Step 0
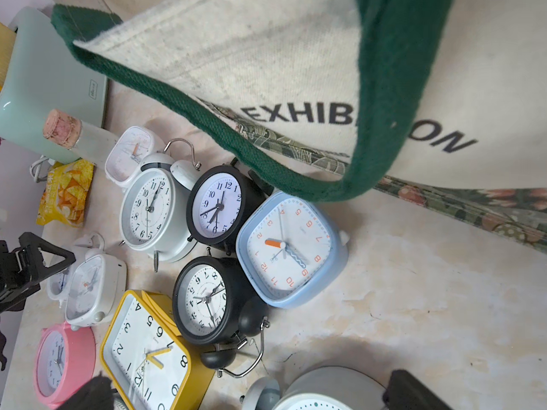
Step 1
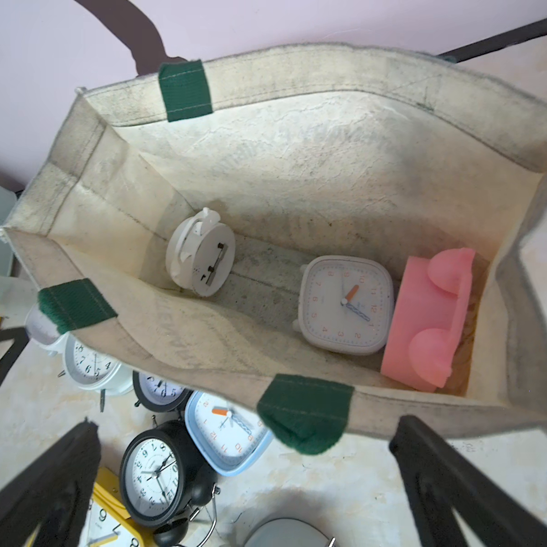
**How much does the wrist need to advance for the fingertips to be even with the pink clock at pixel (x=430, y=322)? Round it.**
12 cm

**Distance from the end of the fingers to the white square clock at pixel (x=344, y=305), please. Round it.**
24 cm

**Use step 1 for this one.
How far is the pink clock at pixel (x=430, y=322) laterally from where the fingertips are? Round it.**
right by 13 cm

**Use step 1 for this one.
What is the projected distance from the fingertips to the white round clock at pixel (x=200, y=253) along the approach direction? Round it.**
26 cm

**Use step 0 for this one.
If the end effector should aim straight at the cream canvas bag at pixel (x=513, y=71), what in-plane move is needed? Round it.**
right by 8 cm and up by 9 cm

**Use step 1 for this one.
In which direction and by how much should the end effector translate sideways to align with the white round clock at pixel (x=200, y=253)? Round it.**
left by 6 cm

